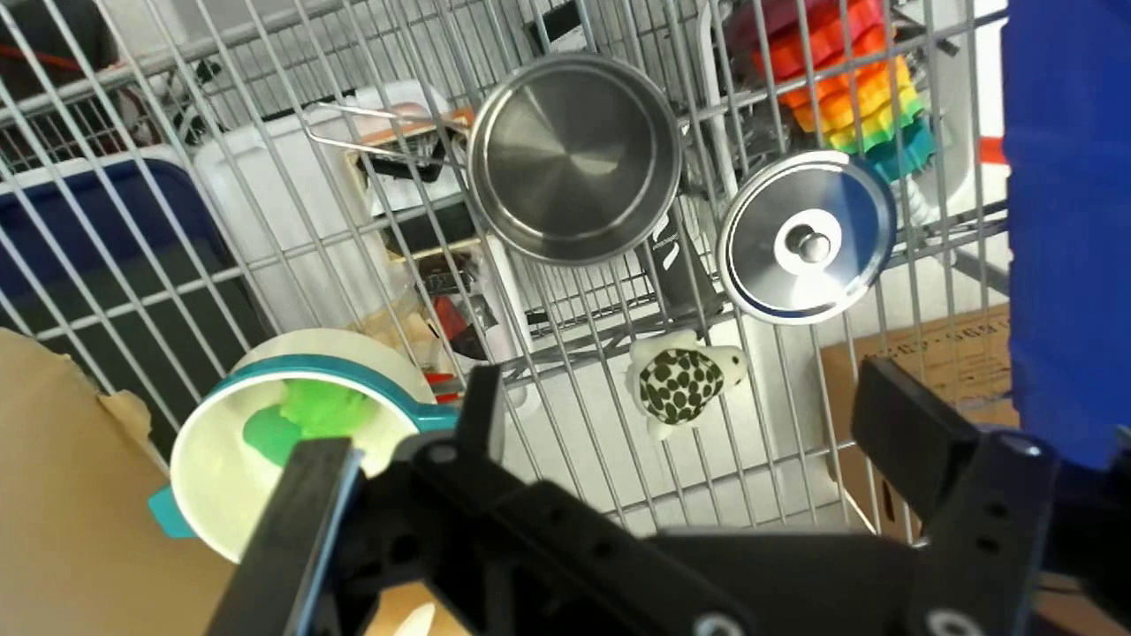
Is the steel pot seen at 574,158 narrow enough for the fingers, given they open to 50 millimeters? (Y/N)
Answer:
N.
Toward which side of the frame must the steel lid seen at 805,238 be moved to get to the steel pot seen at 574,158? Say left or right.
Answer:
Left.
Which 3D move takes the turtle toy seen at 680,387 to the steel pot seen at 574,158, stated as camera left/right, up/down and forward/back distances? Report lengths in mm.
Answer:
Left: 59 millimeters, up: 117 millimeters and back: 40 millimeters.
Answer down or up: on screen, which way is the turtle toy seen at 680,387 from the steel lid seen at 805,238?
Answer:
Down.
